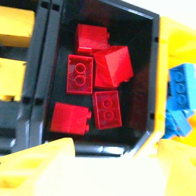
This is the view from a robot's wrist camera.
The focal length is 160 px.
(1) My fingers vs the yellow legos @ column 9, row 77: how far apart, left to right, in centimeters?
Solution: left: 11.3 cm
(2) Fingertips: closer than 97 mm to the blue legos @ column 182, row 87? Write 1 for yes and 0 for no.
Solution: 0
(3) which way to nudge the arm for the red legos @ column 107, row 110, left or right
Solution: left
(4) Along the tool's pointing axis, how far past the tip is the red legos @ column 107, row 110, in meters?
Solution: 0.107 m
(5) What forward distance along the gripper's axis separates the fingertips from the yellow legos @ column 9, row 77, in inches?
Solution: 3.3 in
